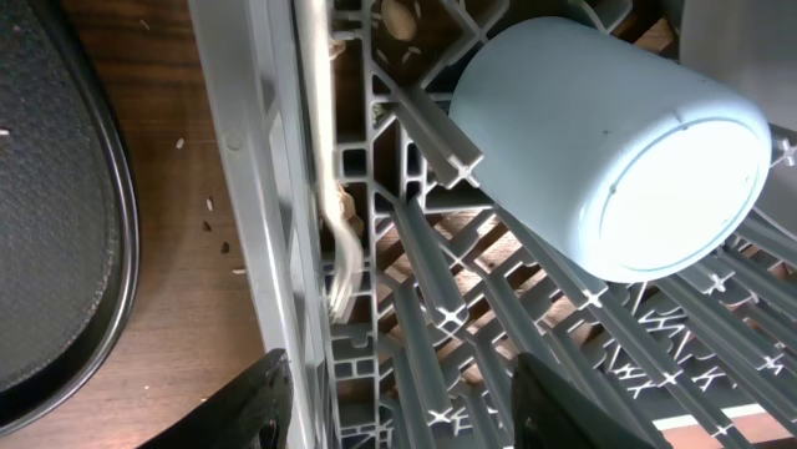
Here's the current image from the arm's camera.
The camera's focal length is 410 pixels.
Which border of the image, left or right, is nearer to the light-blue cup? -> right
Would a gripper nudging the light-blue cup straight to the image's vertical midline push it right or left? -> left
